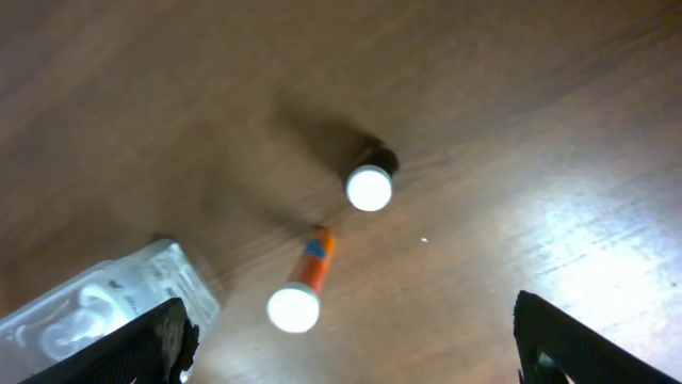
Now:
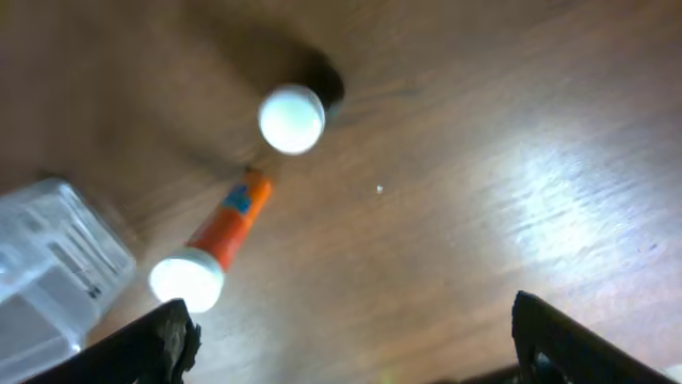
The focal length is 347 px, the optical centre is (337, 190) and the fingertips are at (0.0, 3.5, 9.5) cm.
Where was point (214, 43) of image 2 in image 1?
[295, 132]
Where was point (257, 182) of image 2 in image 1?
[326, 237]
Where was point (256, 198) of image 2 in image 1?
[327, 249]
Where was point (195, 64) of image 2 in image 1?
[280, 148]
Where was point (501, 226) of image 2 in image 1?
[531, 269]
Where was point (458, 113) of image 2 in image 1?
[484, 176]
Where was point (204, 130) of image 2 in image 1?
[284, 197]
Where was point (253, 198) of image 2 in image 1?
[326, 249]
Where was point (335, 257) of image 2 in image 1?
[388, 301]
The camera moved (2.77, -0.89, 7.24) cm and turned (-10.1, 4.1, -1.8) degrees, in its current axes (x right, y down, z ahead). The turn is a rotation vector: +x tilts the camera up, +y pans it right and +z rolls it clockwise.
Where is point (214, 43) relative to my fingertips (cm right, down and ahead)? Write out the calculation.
In image 1: (295, 132)
Lens distortion: small
Without the rotation = (295, 132) rotated by (10.1, -4.1, 1.8) degrees = (270, 64)
Disparity in x = 270 − 214 = 56 px
Pixels from centre = 270 − 337 = -67 px
Depth = (focal length × move right − pixels from centre × move ahead) / disparity = (347 × 2.77 − (-67) × 7.24) / 56 = (961.19 − (-485.08)) / 56 = 1446.27 / 56 = 25.8 cm
Right of the camera ≈ -9.3 cm
Down from the camera ≈ -11.1 cm
From the fingertips = (right, down, depth) − fingertips = (-9.3, -11.1, 25.8) − (0.0, 3.5, 9.5) = (-9.3, -14.6, 16.3) cm
Is that point where the fingertips would close? no
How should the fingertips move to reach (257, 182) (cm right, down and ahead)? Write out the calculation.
In image 1: (326, 237)
Lens distortion: small
Without the rotation = (326, 237) rotated by (10.1, -4.1, 1.8) degrees = (301, 175)
Disparity in x = 301 − 257 = 44 px
Pixels from centre = 301 − 337 = -36 px
Depth = (focal length × move right − pixels from centre × move ahead) / disparity = (347 × 2.77 − (-36) × 7.24) / 44 = (961.19 − (-260.64)) / 44 = 1221.83 / 44 = 27.8 cm
Right of the camera = (x − centre x) × depth / focal length = (257 − 337) × 27.8 / 347 = -6.4 cm
Down from the camera = (y − centre y) × depth / focal length = (182 − 190) × 27.8 / 347 = -0.6 cm
From the fingertips = (right, down, depth) − fingertips = (-6.4, -0.6, 27.8) − (0.0, 3.5, 9.5) = (-6.4, -4.1, 18.3) cm
Is that point where the fingertips would close? no
